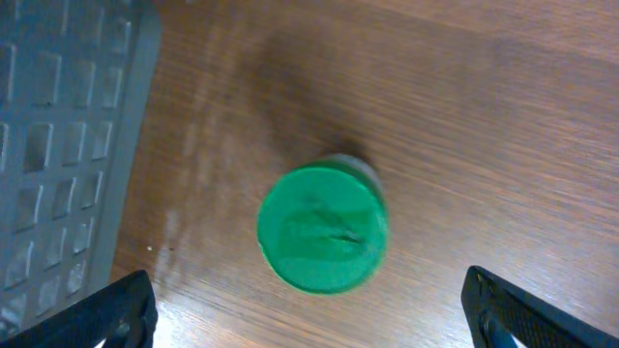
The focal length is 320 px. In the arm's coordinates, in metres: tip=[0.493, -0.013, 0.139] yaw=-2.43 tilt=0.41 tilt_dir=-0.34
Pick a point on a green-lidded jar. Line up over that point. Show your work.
Green-lidded jar: pixel (323, 231)
Spot straight below the gripper: (334, 231)
Gap right in the picture ~ -0.006 m
Gap up in the picture ~ 0.000 m
Picture right, in the arm's axes = (cos(yaw), sin(yaw)) = (cos(-2.43), sin(-2.43)) = (-0.757, -0.653)
Picture up, in the arm's axes = (-sin(yaw), cos(yaw)) = (0.653, -0.757)
Move = gap right * picture right + gap up * picture up = -0.006 * (-0.757, -0.653) + 0.000 * (0.653, -0.757) = (0.005, 0.004) m
Target = tip + move = (0.493, -0.013) + (0.005, 0.004) = (0.498, -0.009) m
Distance to move = sqrt(0.005**2 + 0.004**2) = 0.006 m
Already lined up (within 0.02 m)? 0.006 < 0.02, so yes
